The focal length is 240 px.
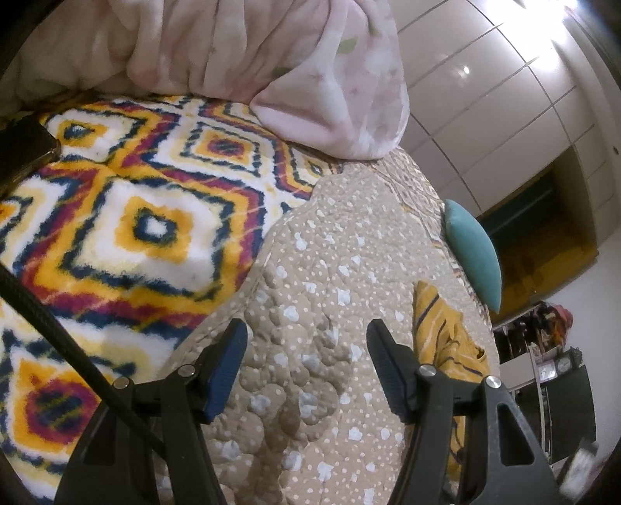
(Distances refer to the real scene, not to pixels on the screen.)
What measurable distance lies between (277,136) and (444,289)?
1.394 ft

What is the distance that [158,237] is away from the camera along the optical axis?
0.121 m

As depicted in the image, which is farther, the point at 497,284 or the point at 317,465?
the point at 497,284

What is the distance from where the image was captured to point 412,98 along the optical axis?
4.902 feet

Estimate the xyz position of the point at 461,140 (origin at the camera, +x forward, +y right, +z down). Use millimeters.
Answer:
(1515, 1307, -1013)

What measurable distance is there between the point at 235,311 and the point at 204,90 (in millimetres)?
254

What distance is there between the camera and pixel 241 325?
107mm

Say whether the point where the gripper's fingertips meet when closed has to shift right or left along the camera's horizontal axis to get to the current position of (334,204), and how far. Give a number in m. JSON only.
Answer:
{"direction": "right", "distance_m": 0.032}

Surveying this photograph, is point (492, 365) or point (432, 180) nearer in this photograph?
point (492, 365)

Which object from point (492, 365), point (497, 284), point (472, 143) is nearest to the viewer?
point (492, 365)

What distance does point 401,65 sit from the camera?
12.13 inches

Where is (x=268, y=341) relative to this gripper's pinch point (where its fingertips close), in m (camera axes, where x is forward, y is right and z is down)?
(0.003, -0.023, 0.013)

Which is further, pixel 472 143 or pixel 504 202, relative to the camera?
pixel 504 202

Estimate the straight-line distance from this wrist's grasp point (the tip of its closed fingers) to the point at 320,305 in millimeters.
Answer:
46

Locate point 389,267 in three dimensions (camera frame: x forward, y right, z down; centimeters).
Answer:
(29.1, 10.5, 0.8)

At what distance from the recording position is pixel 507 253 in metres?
2.446

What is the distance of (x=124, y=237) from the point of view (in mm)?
106

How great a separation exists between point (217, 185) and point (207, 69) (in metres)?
0.150

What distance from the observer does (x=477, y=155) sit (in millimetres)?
1518

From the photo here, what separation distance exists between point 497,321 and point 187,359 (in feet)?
9.935

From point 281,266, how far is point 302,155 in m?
0.200

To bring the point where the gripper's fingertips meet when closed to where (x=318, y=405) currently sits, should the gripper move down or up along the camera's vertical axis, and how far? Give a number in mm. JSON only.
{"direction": "down", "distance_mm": 57}

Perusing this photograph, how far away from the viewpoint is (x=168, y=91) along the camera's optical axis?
0.178 metres

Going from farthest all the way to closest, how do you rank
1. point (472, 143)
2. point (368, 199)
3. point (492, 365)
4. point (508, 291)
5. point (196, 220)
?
point (508, 291) → point (472, 143) → point (492, 365) → point (368, 199) → point (196, 220)

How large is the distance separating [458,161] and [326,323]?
2.147m

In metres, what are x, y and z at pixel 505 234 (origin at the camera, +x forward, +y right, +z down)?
(2.457, 2.759, -0.361)

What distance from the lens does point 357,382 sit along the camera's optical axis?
0.529 feet
